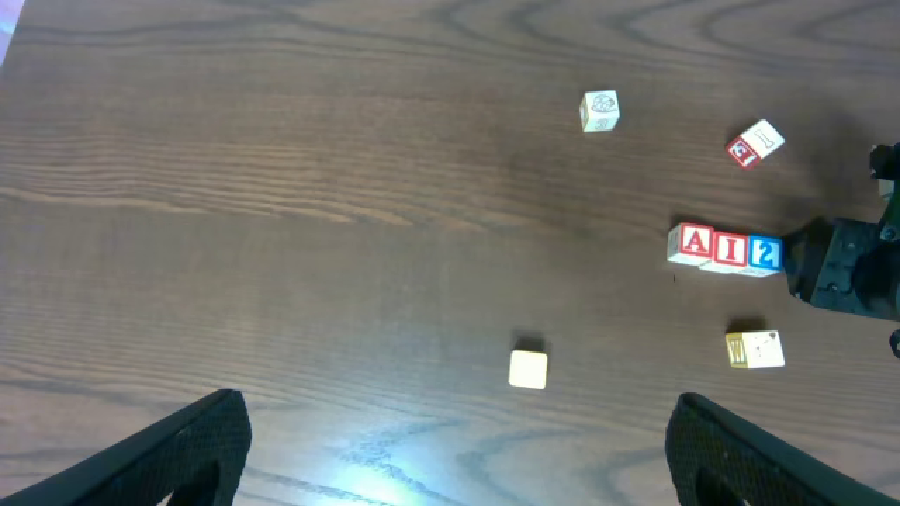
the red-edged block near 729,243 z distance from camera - 405 mm.
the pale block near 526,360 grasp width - 30 mm.
